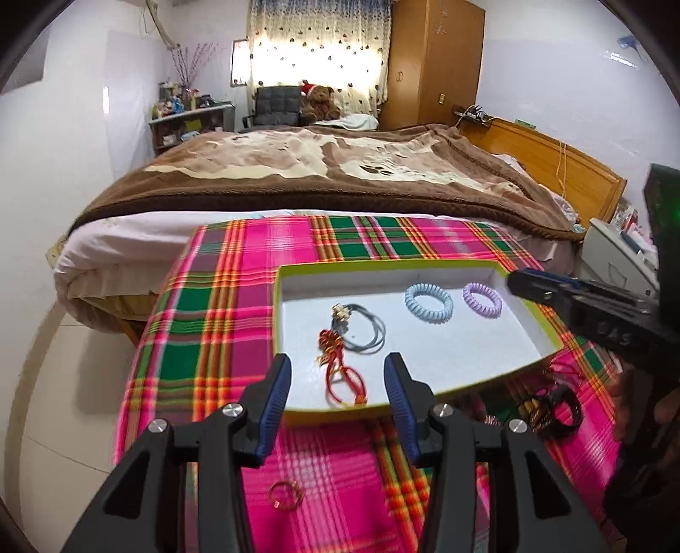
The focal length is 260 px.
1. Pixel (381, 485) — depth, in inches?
5.5 inches
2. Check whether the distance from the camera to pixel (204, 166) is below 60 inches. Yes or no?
yes
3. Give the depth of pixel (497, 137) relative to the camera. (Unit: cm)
134.2 centimetres
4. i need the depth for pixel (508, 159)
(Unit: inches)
47.0 inches
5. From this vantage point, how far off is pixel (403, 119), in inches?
71.3 inches
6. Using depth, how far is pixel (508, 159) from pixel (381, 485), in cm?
175.0 centimetres
